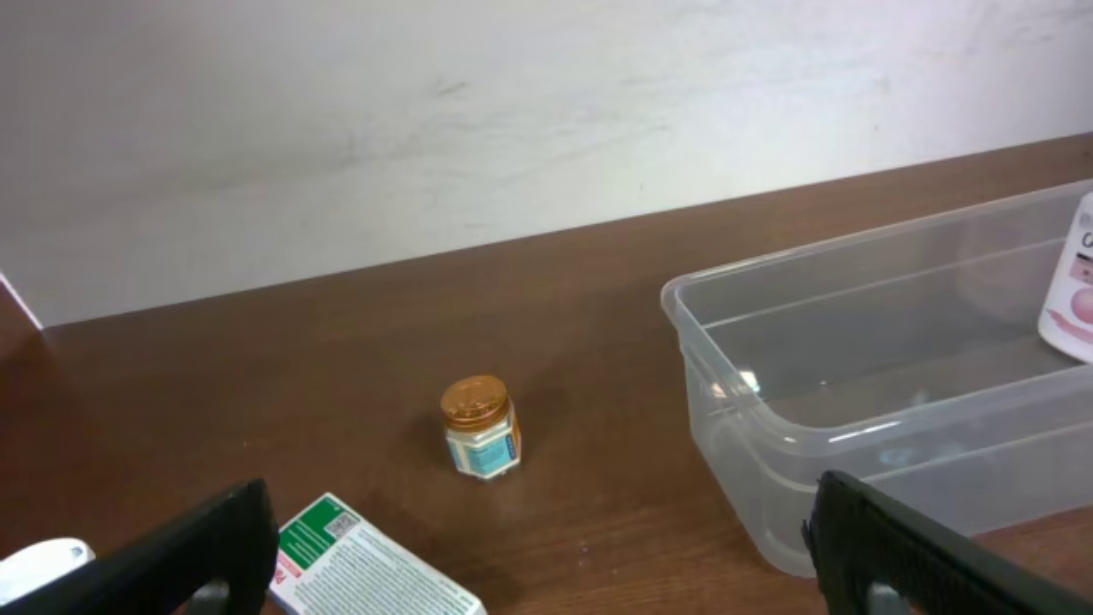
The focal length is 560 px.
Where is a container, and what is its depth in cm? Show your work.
Pixel: (475, 402)
Endpoints: (469, 377), (492, 477)
Span in pixels = sqrt((492 - 469)**2 + (477 - 377)**2) = 103 px
True span ~ 6.1 cm
Depth = focal length * true span / span in pixels = 560 * 6.1 / 103 = 33.2 cm
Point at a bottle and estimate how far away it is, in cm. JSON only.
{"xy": [1068, 306], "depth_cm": 31.9}
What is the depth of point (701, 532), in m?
0.283
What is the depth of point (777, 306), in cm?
31.5
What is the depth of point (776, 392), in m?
0.349
